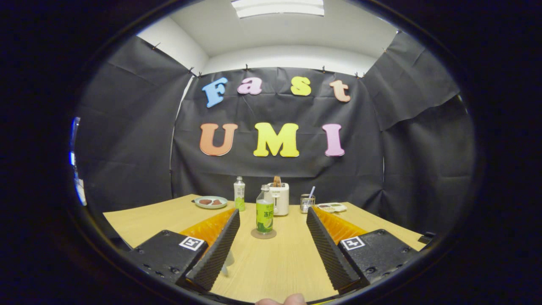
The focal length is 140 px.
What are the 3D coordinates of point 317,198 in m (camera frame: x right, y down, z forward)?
(0.306, 0.357, 0.896)

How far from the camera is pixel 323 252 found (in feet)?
0.237

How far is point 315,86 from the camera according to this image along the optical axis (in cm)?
101.6

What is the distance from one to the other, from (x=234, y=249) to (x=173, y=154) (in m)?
1.068

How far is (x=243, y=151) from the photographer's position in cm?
97.5

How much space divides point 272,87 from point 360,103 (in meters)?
0.777

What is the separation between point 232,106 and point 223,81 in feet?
1.330

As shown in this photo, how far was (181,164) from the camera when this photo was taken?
96.6 cm

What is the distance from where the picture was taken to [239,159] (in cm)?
96.4

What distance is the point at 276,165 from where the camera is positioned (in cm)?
95.4

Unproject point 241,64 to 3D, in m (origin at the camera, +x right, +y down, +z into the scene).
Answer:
(-0.360, -1.139, 1.136)

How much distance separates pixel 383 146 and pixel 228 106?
130.8cm

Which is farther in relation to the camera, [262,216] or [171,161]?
[171,161]

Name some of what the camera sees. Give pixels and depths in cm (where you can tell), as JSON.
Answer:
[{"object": "plate", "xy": [211, 202]}, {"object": "small jar", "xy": [307, 203], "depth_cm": 68.5}, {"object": "table", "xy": [279, 271]}, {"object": "clear cup", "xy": [228, 259]}, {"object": "round coaster", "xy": [263, 236], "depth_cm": 40.4}, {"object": "toaster", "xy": [279, 198], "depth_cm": 64.0}]

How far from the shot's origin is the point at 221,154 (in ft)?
3.196

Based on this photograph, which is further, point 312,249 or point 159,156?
point 159,156

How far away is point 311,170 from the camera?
928mm
